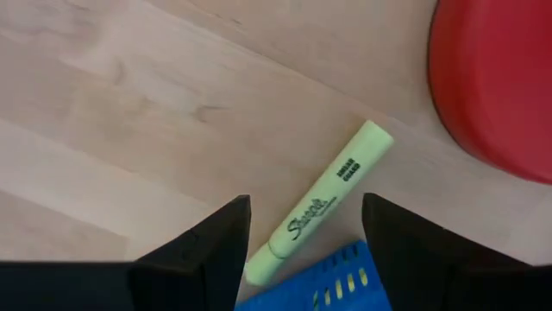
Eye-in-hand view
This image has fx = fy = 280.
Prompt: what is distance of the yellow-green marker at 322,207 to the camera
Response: 15 centimeters.

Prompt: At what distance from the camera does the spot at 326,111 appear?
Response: 14 centimeters.

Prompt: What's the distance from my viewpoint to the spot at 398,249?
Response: 8 centimeters.

